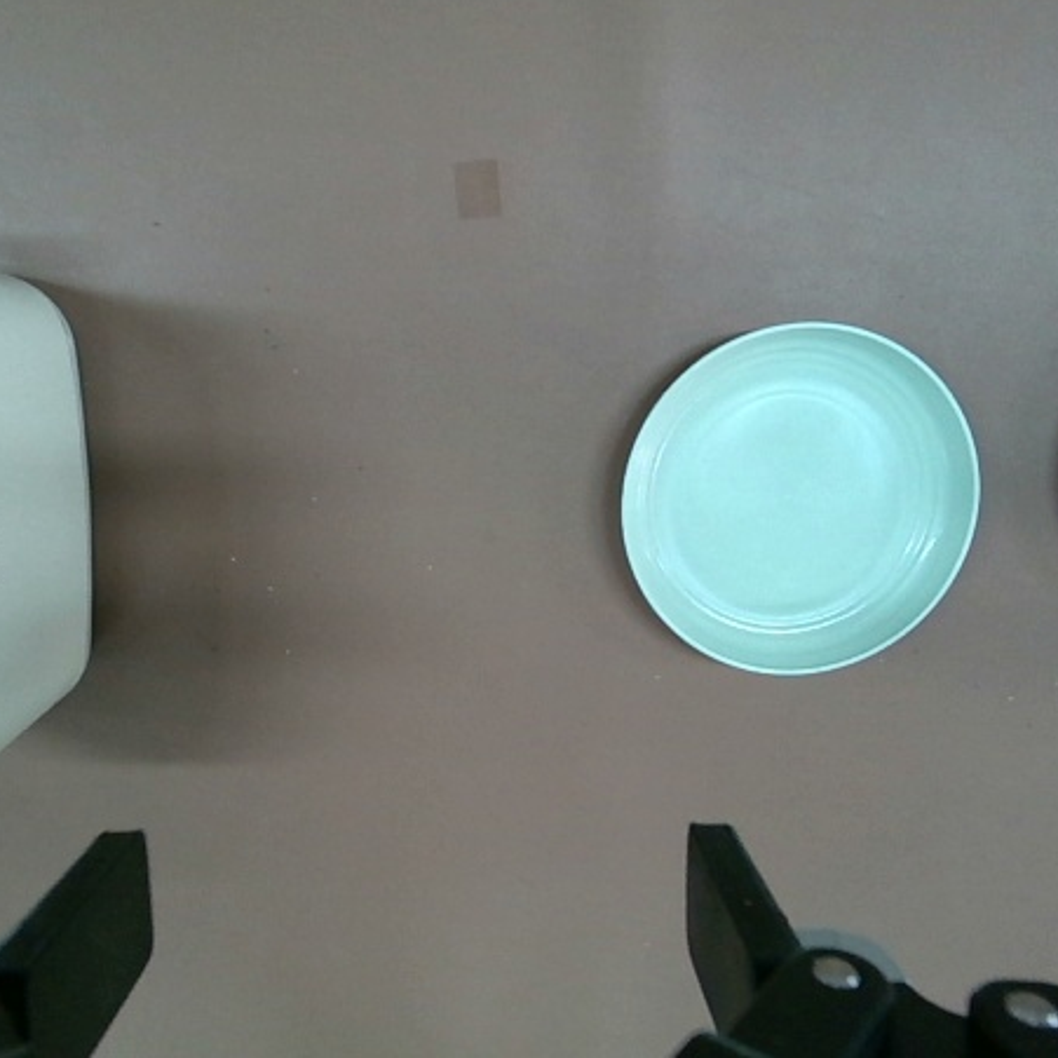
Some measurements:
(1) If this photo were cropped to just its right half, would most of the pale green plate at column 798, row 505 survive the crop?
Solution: yes
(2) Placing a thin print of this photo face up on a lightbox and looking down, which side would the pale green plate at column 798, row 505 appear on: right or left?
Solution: right
